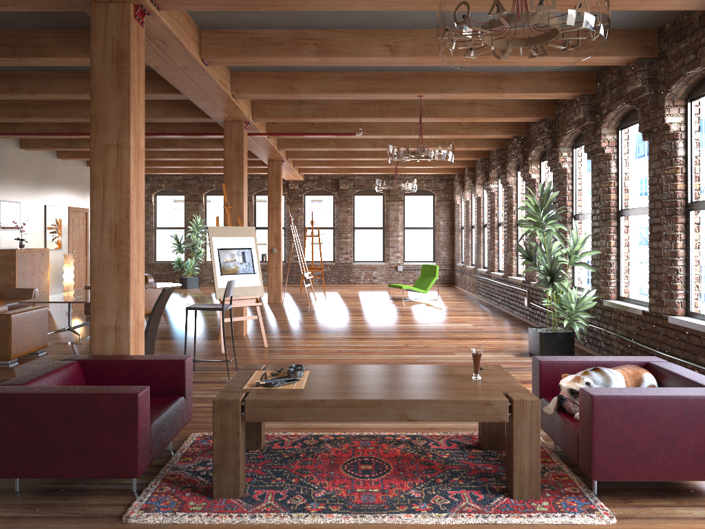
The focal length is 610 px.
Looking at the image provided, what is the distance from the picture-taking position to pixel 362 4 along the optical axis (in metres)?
4.47

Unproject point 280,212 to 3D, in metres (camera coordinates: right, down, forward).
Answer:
(-1.55, -0.51, 13.12)

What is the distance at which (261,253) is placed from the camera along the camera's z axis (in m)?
18.1

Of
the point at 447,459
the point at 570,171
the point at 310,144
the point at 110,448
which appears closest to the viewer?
the point at 110,448

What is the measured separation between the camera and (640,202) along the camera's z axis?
6628 mm

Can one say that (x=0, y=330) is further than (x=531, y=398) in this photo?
Yes

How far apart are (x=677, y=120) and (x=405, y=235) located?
12.6 m

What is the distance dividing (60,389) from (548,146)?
24.0 ft

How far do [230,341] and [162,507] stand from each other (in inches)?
204

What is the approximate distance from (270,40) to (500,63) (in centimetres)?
304

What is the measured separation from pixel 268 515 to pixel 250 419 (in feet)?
1.58

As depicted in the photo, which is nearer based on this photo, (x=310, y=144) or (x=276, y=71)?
(x=276, y=71)

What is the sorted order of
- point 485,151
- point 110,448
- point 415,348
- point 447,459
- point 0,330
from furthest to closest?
point 485,151, point 415,348, point 0,330, point 447,459, point 110,448

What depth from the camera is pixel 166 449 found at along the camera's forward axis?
407cm

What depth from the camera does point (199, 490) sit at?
337cm

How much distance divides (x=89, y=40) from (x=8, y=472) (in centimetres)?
409

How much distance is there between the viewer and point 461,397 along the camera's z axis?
129 inches

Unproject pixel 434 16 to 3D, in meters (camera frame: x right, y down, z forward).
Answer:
(0.74, -1.96, 5.46)

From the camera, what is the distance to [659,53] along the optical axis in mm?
5744

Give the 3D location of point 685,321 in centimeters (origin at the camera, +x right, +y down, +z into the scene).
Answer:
(292, 75, 536)

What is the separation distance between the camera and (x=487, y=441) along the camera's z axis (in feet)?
13.1

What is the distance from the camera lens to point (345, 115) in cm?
871

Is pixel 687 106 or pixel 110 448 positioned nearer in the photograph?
pixel 110 448
